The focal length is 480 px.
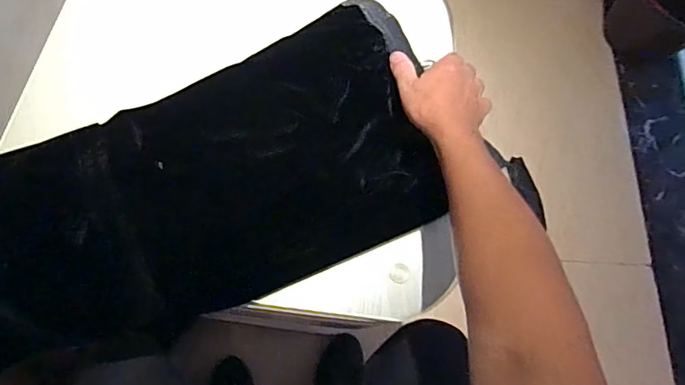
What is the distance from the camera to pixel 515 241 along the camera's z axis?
41.1cm

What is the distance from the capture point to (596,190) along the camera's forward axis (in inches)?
52.11

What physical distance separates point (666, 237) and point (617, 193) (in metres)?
0.169

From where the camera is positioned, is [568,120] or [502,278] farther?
[568,120]

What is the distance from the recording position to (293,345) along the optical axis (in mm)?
1071

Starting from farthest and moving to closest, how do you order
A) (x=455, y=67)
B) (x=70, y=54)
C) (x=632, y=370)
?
(x=632, y=370) → (x=70, y=54) → (x=455, y=67)

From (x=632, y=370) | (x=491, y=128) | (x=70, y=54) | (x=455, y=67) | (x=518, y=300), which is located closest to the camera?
(x=518, y=300)

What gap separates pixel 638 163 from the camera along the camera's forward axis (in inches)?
54.79

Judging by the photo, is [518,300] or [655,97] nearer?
[518,300]

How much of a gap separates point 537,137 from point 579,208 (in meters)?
0.219

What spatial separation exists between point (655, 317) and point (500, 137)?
56.7 cm

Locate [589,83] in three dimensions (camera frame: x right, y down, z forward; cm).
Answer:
(72.4, -32.1, 147.9)

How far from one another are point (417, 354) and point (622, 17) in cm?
131.2

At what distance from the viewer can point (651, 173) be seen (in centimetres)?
138.0

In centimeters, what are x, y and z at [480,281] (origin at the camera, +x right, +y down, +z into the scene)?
(11.2, 7.3, 40.6)

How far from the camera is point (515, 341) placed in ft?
1.204

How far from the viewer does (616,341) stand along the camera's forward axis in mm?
1214

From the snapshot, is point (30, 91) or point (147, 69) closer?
point (30, 91)

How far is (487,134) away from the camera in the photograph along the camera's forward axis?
4.457 ft

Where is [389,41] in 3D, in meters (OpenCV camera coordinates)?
(0.060, -0.197, 0.633)

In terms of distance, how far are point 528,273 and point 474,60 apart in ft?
3.711

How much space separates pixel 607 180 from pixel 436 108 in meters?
1.011

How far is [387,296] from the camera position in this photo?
0.578 metres
